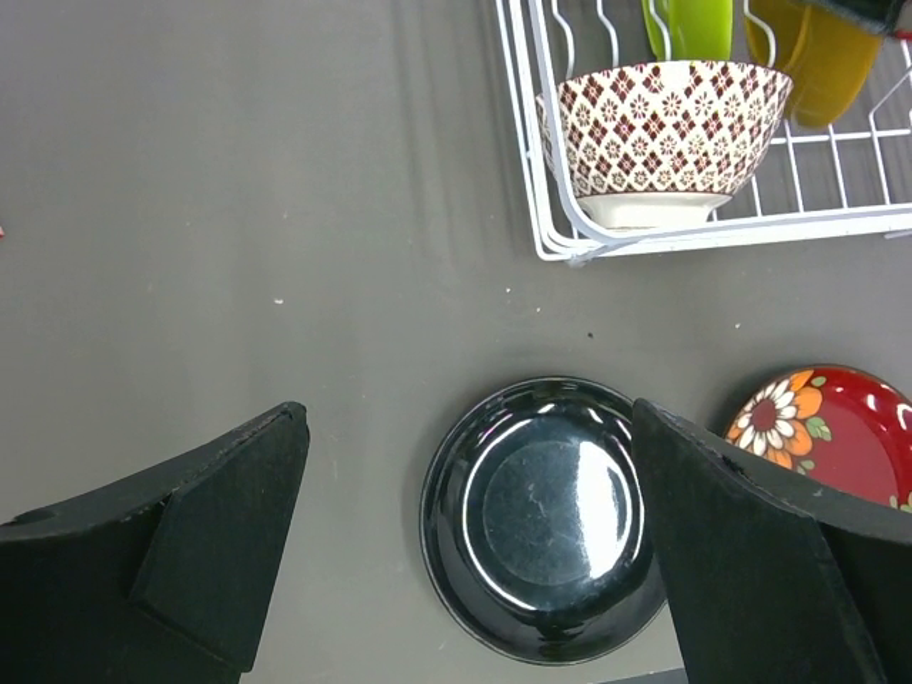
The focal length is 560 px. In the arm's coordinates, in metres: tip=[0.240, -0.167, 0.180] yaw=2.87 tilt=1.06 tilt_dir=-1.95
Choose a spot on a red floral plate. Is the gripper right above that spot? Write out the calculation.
Red floral plate: at (831, 423)
Going straight down, the gripper lands at: (417, 430)
Offset right in the picture ≈ 0.254 m
Offset up in the picture ≈ 0.003 m
Picture right, in the arm's axes = (cos(yaw), sin(yaw)) = (cos(2.87), sin(2.87)) = (-0.963, 0.268)
Picture up, in the arm's axes = (-sin(yaw), cos(yaw)) = (-0.268, -0.963)
Move = offset right × picture right + offset up × picture up = 0.254 × (-0.963, 0.268) + 0.003 × (-0.268, -0.963) = (-0.245, 0.065) m
Goal = tip + move = (0.240, -0.167) + (-0.245, 0.065) = (-0.005, -0.102) m
Length of the move = √((-0.245)² + 0.065²) = 0.253 m
Lined up (within 0.02 m)? 0.253 ≥ 0.02, so no
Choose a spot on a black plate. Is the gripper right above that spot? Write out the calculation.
Black plate: at (536, 547)
Going straight down, the gripper lands at: (417, 430)
Offset right in the picture ≈ 0.066 m
Offset up in the picture ≈ -0.064 m
Picture right, in the arm's axes = (cos(yaw), sin(yaw)) = (cos(2.87), sin(2.87)) = (-0.963, 0.268)
Picture up, in the arm's axes = (-sin(yaw), cos(yaw)) = (-0.268, -0.963)
Move = offset right × picture right + offset up × picture up = 0.066 × (-0.963, 0.268) + (-0.064) × (-0.268, -0.963) = (-0.046, 0.079) m
Goal = tip + move = (0.240, -0.167) + (-0.046, 0.079) = (0.194, -0.088) m
Length of the move = √((-0.046)² + 0.079²) = 0.091 m
Lined up (within 0.02 m)? 0.091 ≥ 0.02, so no
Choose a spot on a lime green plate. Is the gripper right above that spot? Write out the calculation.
Lime green plate: at (701, 24)
Going straight down, the gripper lands at: (417, 430)
Offset right in the picture ≈ 0.130 m
Offset up in the picture ≈ 0.195 m
Picture right, in the arm's axes = (cos(yaw), sin(yaw)) = (cos(2.87), sin(2.87)) = (-0.963, 0.268)
Picture up, in the arm's axes = (-sin(yaw), cos(yaw)) = (-0.268, -0.963)
Move = offset right × picture right + offset up × picture up = 0.130 × (-0.963, 0.268) + 0.195 × (-0.268, -0.963) = (-0.177, -0.153) m
Goal = tip + move = (0.240, -0.167) + (-0.177, -0.153) = (0.063, -0.320) m
Length of the move = √((-0.177)² + (-0.153)²) = 0.234 m
Lined up (within 0.02 m)? 0.234 ≥ 0.02, so no
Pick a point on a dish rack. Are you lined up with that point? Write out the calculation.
Dish rack: at (844, 157)
Going straight down, the gripper lands at: (417, 430)
Offset right in the picture ≈ 0.284 m
Offset up in the picture ≈ 0.181 m
Picture right, in the arm's axes = (cos(yaw), sin(yaw)) = (cos(2.87), sin(2.87)) = (-0.963, 0.268)
Picture up, in the arm's axes = (-sin(yaw), cos(yaw)) = (-0.268, -0.963)
Move = offset right × picture right + offset up × picture up = 0.284 × (-0.963, 0.268) + 0.181 × (-0.268, -0.963) = (-0.322, -0.098) m
Goal = tip + move = (0.240, -0.167) + (-0.322, -0.098) = (-0.082, -0.265) m
Length of the move = √((-0.322)² + (-0.098)²) = 0.337 m
Lined up (within 0.02 m)? 0.337 ≥ 0.02, so no
